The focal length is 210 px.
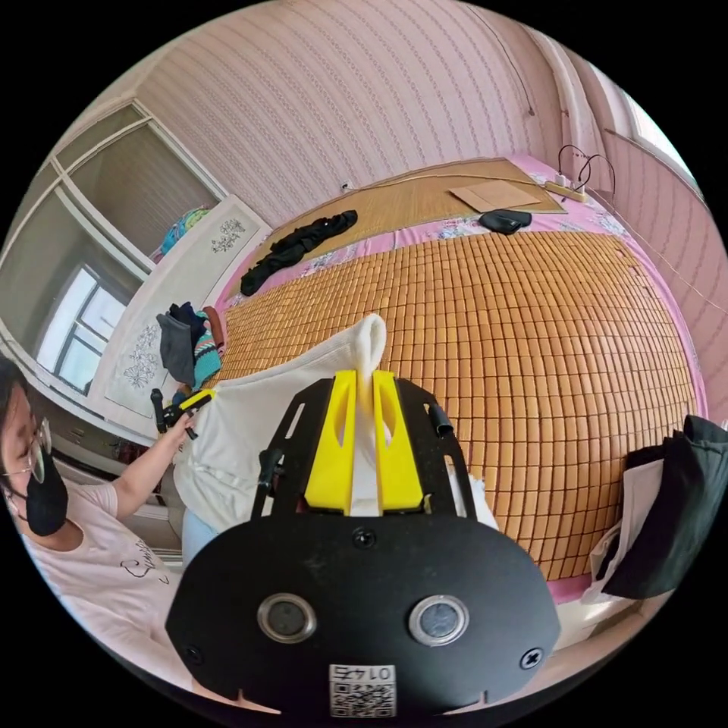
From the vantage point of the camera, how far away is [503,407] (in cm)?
29.0

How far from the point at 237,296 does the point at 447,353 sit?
1.152 meters

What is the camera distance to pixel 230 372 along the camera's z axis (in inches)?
26.96

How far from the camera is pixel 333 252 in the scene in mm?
754

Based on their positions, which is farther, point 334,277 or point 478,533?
point 334,277

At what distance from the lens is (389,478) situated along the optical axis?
64 mm

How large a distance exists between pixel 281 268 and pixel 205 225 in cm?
85.7

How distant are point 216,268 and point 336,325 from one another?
122.8 cm

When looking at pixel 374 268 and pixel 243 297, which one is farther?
pixel 243 297

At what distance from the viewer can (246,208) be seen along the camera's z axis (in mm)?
1215

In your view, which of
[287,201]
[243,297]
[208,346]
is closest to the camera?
[208,346]

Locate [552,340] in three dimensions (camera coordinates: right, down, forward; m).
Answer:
(0.332, -0.056, 0.290)

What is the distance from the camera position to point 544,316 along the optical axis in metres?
0.310

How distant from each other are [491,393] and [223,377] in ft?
2.757

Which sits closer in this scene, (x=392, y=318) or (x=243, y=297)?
(x=392, y=318)

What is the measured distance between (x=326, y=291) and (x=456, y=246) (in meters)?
0.407

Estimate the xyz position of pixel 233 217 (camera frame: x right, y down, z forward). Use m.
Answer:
(-0.986, -1.139, 1.140)

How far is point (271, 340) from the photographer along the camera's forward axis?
65.0 cm

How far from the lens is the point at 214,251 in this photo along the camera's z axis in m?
1.085

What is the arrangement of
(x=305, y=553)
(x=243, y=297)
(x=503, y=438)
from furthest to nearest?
1. (x=243, y=297)
2. (x=503, y=438)
3. (x=305, y=553)

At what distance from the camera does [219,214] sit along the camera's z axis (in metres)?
1.051

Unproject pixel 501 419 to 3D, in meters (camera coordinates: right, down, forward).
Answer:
(0.208, 0.074, 0.283)

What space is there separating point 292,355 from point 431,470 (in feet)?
1.814
